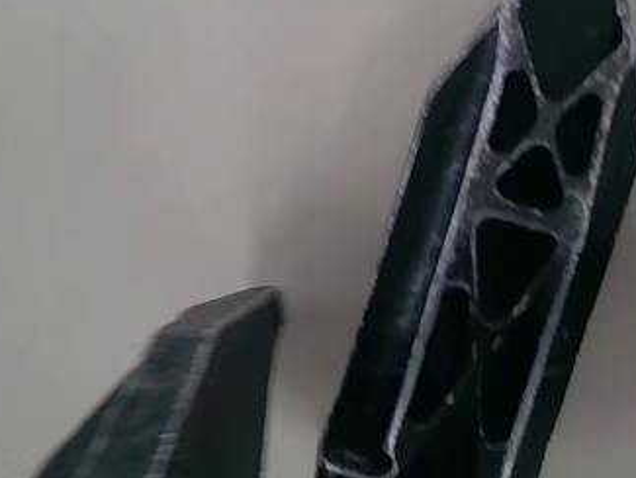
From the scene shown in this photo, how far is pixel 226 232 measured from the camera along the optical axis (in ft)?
0.341

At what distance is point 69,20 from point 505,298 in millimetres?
67

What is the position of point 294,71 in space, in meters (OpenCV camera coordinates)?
(-0.003, -0.021, 0.100)

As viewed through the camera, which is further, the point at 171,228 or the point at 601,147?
the point at 171,228

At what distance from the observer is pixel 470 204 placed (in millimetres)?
86

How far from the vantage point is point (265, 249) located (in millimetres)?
103

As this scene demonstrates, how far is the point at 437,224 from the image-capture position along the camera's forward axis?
8.8cm

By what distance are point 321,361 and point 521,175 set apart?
0.117ft

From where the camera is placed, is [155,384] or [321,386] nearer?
[155,384]

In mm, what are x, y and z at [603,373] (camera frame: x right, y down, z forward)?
(36, 17, 92)

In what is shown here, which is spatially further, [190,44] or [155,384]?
[190,44]

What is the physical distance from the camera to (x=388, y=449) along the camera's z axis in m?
0.091

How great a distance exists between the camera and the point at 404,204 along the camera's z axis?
0.304ft

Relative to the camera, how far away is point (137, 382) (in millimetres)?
75

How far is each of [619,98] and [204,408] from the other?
0.056m

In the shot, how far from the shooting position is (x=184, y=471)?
0.069m

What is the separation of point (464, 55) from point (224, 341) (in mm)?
42

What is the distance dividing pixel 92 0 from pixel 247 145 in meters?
0.028

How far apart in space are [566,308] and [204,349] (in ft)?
0.133

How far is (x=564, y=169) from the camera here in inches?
3.34

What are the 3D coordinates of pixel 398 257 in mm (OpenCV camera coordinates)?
(10, 2, 92)
